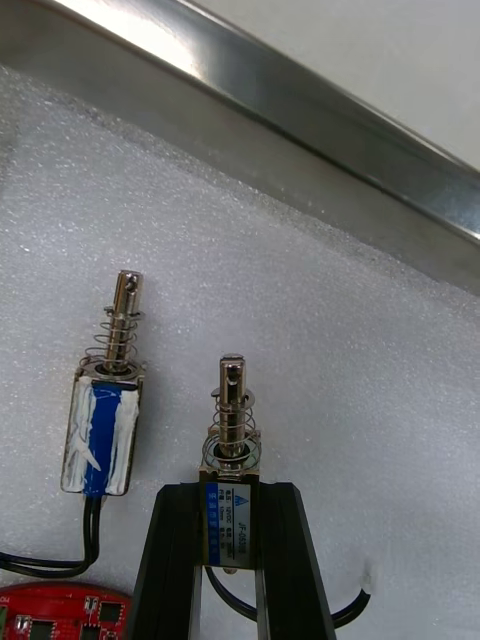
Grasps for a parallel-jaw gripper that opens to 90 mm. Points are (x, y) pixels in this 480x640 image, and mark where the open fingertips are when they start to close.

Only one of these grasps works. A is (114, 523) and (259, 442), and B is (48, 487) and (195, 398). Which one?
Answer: B

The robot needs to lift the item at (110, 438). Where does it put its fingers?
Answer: [[28, 429], [181, 447]]

